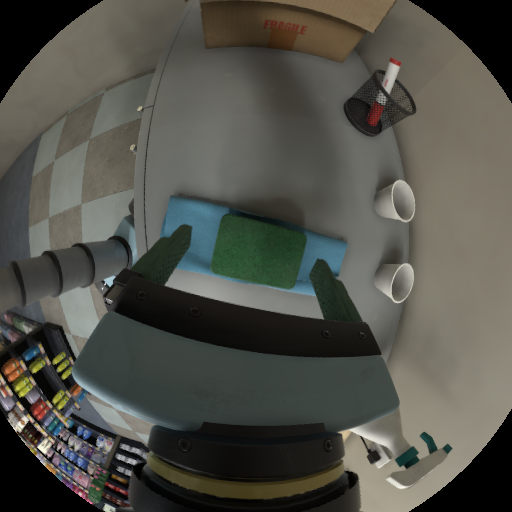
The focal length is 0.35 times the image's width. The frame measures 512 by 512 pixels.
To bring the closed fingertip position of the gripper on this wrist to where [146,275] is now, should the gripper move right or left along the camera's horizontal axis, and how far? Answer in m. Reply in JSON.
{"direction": "left", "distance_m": 0.055}

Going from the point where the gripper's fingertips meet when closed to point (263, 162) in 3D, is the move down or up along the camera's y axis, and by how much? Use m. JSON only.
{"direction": "up", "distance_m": 0.115}

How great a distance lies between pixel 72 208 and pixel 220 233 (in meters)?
1.706

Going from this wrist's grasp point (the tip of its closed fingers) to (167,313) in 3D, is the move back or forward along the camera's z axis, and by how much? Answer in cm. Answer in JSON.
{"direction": "back", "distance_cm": 10.0}

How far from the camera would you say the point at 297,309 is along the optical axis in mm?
238

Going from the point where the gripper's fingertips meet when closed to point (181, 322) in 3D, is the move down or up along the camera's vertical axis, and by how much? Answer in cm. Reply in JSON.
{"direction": "down", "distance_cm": 2.5}

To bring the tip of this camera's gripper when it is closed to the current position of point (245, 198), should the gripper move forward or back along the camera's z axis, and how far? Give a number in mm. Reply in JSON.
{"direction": "forward", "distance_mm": 59}

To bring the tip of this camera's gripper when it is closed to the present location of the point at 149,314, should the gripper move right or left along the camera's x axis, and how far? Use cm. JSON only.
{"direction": "left", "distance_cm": 3.3}

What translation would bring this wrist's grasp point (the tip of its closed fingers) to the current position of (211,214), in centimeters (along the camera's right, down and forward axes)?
(-5.1, -4.5, 4.8)

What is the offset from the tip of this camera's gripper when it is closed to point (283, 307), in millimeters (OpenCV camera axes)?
(39, 73, 83)

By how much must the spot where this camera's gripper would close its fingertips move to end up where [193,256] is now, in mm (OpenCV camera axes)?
(-75, 4, 57)

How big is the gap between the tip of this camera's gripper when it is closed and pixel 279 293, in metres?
0.101

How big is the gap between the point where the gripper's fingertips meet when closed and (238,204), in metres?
0.086

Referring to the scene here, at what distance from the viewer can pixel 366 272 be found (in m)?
0.244

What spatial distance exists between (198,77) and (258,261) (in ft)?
1.006

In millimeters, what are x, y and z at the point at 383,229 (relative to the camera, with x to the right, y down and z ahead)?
(207, -43, 238)

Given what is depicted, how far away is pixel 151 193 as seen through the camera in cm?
19.7

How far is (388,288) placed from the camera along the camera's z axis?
0.205 meters

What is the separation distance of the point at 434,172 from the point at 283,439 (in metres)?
0.359

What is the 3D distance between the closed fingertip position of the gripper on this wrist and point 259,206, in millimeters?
84
